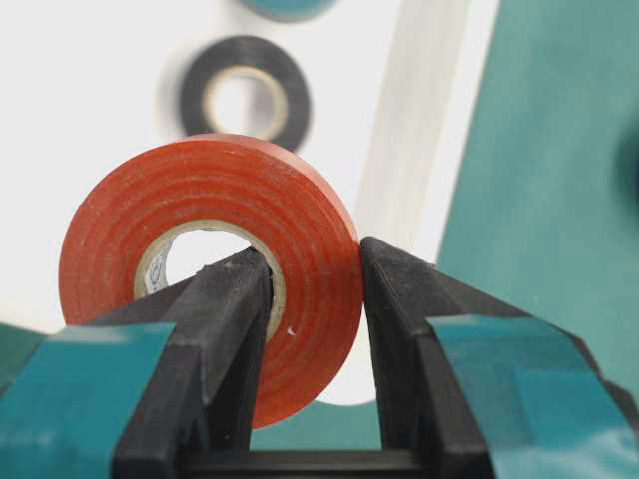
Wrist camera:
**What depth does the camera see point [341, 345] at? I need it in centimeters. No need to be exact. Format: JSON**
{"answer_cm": 15}

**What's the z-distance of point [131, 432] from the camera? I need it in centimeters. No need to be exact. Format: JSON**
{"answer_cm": 7}

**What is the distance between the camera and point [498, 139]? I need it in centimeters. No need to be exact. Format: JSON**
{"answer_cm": 33}

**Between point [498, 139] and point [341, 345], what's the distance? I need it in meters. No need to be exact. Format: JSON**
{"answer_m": 0.22}

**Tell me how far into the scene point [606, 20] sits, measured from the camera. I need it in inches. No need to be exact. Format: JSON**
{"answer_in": 13}

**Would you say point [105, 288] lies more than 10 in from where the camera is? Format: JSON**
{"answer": false}

